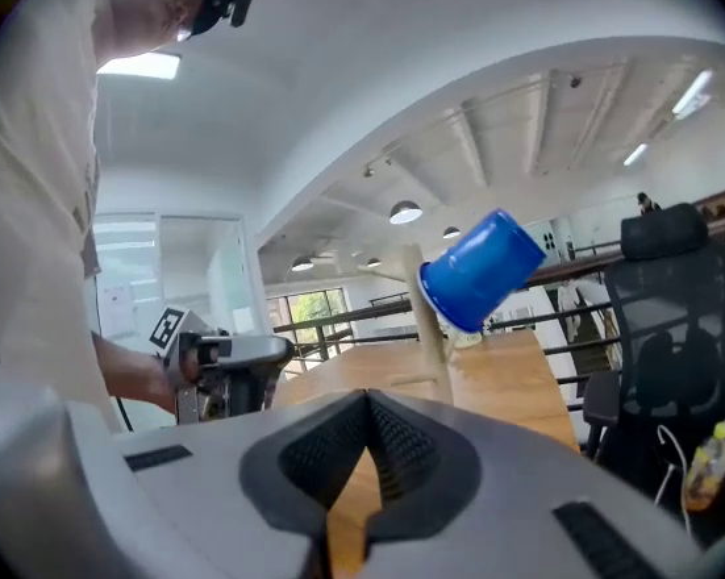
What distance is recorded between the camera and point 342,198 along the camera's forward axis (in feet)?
14.177

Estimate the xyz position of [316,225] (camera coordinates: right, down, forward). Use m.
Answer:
(-1.227, -1.694, 5.100)

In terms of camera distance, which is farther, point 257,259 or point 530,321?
point 257,259

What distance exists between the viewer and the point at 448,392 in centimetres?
16.9

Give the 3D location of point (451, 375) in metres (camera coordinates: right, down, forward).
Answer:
(0.275, 0.267, 0.550)

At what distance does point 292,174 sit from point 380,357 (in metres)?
1.884

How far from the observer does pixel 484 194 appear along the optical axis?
5.025 metres

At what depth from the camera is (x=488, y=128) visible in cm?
282.0

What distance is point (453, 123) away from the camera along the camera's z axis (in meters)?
2.689

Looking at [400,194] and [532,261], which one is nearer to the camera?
[532,261]

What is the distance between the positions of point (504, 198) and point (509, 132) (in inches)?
90.94

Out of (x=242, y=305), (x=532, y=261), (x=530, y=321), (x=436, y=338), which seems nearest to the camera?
(x=532, y=261)

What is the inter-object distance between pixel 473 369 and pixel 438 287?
1.841 feet

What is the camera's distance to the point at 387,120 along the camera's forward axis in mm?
1090

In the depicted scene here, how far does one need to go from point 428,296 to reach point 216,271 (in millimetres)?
2684

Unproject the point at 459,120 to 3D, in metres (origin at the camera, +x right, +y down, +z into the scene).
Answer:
(1.664, -2.984, 2.641)

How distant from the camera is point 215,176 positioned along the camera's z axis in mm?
1945

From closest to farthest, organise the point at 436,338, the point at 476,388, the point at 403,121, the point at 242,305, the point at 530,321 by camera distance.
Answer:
the point at 436,338 → the point at 476,388 → the point at 530,321 → the point at 403,121 → the point at 242,305

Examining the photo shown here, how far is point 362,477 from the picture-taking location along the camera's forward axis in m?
0.264

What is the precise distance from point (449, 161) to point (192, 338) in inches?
204.48

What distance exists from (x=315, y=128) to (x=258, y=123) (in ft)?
3.349

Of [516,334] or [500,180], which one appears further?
[500,180]

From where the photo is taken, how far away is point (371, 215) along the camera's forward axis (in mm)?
5158
